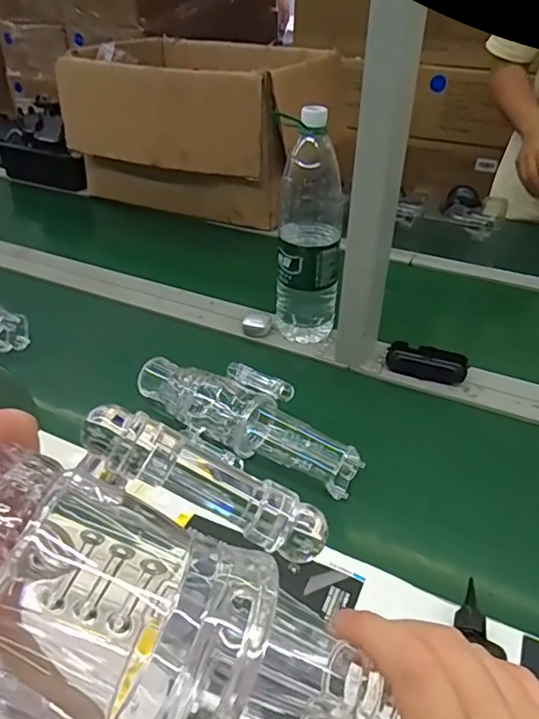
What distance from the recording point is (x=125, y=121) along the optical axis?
3.773 feet

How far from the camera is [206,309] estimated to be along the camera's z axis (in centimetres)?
91.5

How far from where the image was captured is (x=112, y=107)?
1143 millimetres

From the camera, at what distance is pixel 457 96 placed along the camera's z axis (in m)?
1.73

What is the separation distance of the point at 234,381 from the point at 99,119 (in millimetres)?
796

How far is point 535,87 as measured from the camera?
1.24 m

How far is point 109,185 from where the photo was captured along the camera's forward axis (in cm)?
130.7

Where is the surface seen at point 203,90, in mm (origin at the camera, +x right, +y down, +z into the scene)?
(-124, -506, 1029)

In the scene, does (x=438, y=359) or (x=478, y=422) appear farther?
(x=478, y=422)

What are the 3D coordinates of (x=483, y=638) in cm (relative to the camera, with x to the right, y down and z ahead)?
(17.9, 23.3, 45.7)

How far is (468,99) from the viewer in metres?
1.72

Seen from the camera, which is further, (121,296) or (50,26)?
(50,26)

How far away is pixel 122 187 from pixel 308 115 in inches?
29.87

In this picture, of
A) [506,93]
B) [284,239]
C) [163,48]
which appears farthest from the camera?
[163,48]

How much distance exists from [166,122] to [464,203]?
2.123 feet

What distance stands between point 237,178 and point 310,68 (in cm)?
24.4

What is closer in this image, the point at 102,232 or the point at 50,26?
the point at 102,232

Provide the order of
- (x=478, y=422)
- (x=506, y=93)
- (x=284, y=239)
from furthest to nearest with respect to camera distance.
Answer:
(x=506, y=93), (x=478, y=422), (x=284, y=239)

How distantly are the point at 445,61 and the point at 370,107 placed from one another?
51.22 inches

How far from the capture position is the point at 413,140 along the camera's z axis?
181.9 cm

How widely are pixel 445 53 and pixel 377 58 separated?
129.5 cm

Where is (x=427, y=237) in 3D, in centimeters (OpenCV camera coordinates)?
(34.3, -26.4, 118.4)

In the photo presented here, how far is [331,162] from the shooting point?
2.345 feet
